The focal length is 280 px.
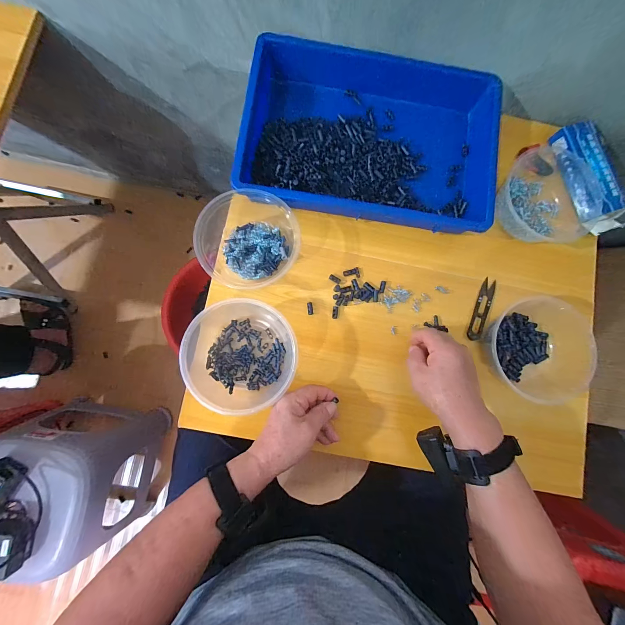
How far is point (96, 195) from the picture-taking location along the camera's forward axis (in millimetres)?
1022

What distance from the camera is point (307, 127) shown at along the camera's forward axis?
44.5cm

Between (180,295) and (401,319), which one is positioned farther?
(180,295)

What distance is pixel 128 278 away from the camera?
0.968 meters

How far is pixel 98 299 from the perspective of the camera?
0.933 meters

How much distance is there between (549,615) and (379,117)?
0.633 meters

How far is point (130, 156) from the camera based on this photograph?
863 millimetres

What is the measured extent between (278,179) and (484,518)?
0.491m

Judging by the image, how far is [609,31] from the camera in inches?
14.30

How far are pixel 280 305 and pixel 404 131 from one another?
1.144 feet

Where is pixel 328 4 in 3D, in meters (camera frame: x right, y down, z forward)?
(0.022, -0.422, 0.387)

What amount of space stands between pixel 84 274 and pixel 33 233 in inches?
9.97

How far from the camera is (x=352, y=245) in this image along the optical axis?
0.440 m

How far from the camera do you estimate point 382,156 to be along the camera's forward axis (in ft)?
1.420

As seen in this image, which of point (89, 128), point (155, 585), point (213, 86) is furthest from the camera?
point (89, 128)

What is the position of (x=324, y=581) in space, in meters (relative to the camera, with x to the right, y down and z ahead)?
(0.012, 0.252, 0.264)

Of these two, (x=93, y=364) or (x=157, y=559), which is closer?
(x=157, y=559)

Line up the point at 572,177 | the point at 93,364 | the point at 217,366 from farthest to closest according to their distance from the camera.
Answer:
the point at 93,364 > the point at 572,177 > the point at 217,366

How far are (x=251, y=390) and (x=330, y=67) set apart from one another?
50.9 cm

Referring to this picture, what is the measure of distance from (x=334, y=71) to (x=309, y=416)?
20.45 inches

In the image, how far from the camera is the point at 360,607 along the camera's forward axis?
25.3cm

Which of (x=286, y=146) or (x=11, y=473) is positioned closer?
(x=286, y=146)

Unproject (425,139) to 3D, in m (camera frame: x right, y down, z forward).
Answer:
(0.183, -0.281, 0.459)
